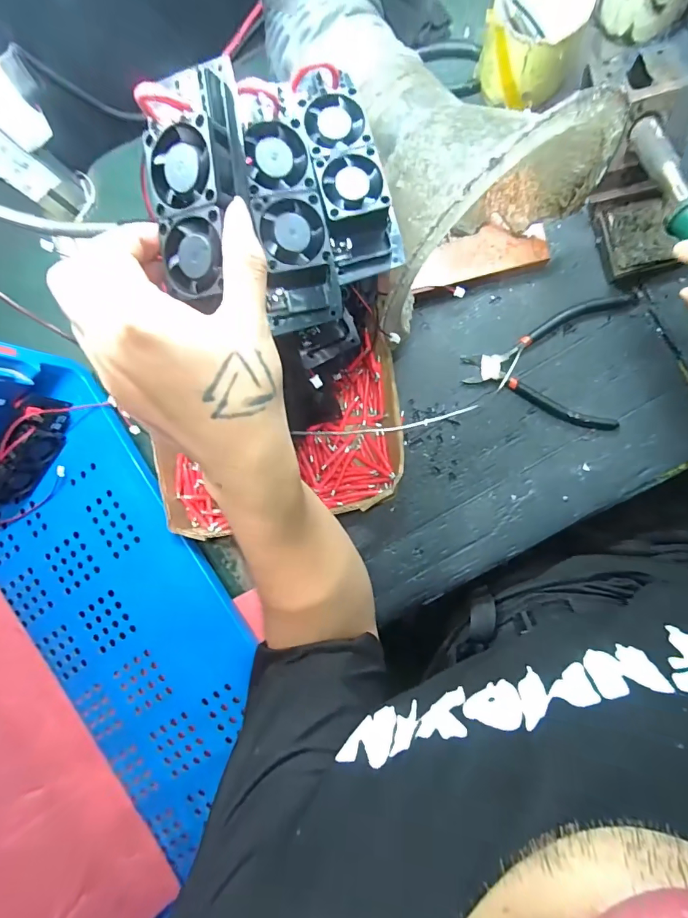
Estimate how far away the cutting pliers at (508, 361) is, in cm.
40.7
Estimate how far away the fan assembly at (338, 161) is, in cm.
26.7
